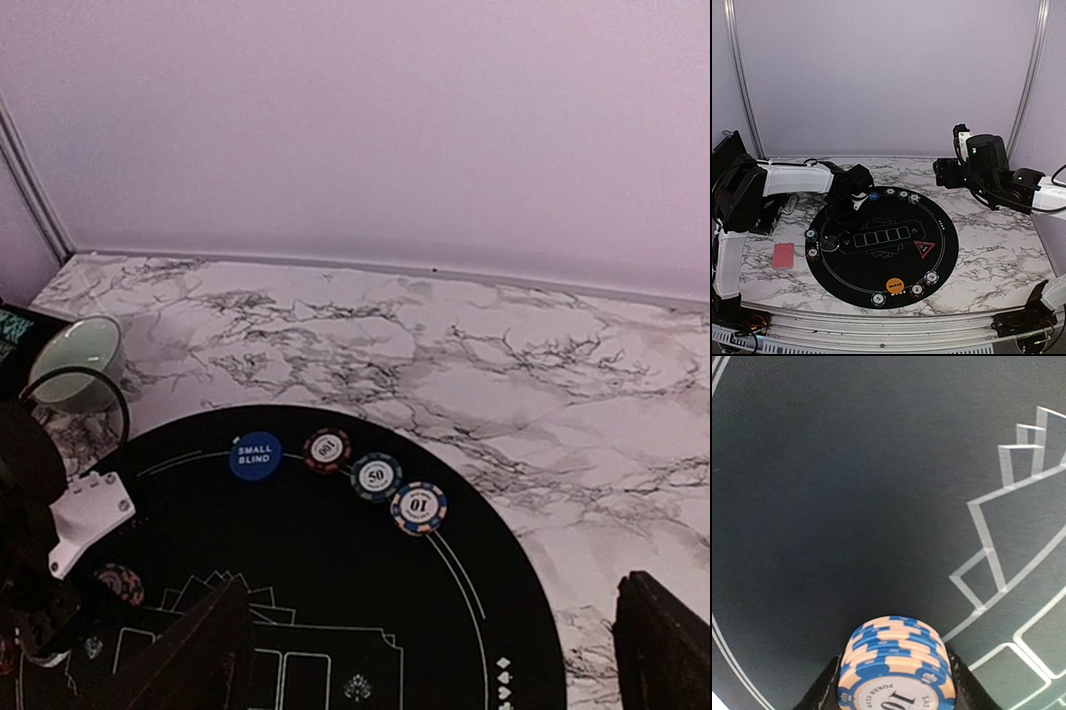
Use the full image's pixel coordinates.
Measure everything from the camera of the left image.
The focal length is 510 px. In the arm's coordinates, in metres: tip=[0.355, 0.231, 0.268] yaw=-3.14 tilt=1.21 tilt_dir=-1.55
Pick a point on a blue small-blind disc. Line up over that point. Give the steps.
Blue small-blind disc: at (256, 455)
Where the gripper would land: (460, 699)
Error right in the image ≈ -0.166 m
Error up in the image ≈ 0.194 m
Image right, in the arm's axes = (cos(yaw), sin(yaw)) = (cos(-3.14), sin(-3.14)) = (-1.000, -0.002)
Image up, in the arm's axes = (-sin(yaw), cos(yaw)) = (0.002, -1.000)
Move = error right * image right + error up * image up = -0.166 * (-1.000, -0.002) + 0.194 * (0.002, -1.000) = (0.166, -0.194) m
Goal = tip + move = (0.355, 0.231) + (0.166, -0.194) = (0.521, 0.037) m
Distance to move = sqrt(0.166^2 + (-0.194)^2) = 0.255 m
Already lined up (within 0.02 m)? 0.255 >= 0.02, so no
